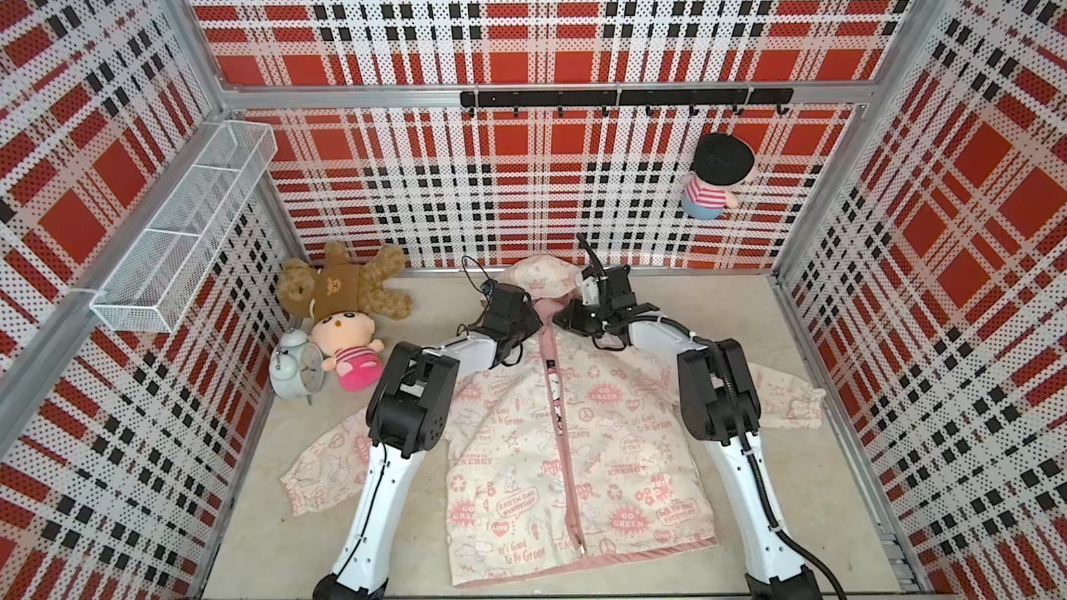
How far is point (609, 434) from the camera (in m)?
0.951
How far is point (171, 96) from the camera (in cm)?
81.1
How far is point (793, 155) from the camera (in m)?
1.046
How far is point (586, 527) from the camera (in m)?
0.846
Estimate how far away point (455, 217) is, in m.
1.178
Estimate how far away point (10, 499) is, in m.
0.554
